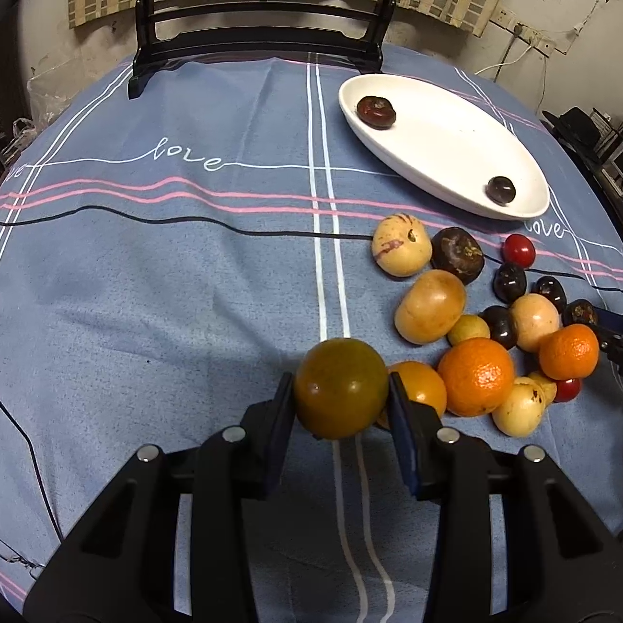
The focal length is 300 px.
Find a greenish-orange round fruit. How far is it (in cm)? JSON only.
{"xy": [340, 379], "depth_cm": 10.1}
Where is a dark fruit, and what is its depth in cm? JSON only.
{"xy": [498, 317], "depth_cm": 17.4}
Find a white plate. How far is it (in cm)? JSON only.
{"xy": [442, 144], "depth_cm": 28.3}
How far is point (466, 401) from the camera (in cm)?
13.6
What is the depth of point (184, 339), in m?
0.138
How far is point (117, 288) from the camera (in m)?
0.137
